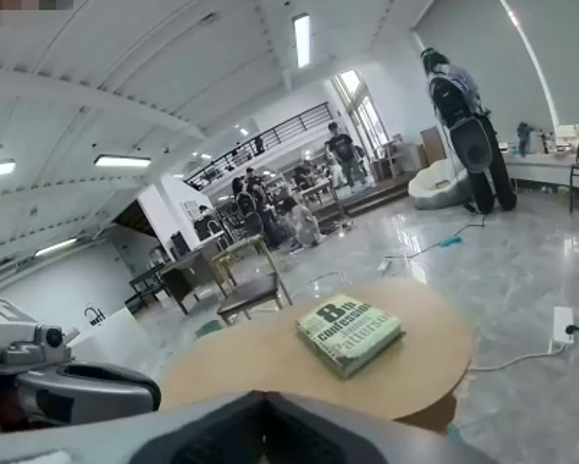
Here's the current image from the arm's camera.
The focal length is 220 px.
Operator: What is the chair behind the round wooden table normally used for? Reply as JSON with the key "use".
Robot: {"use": "sitting"}
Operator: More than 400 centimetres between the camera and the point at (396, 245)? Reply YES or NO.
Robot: NO
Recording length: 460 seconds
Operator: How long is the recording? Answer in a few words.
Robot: 460 seconds
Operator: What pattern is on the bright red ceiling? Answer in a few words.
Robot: The ceiling is white, not red.
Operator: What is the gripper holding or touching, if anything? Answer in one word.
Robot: Nothing
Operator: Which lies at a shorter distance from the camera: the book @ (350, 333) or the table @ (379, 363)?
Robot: The table
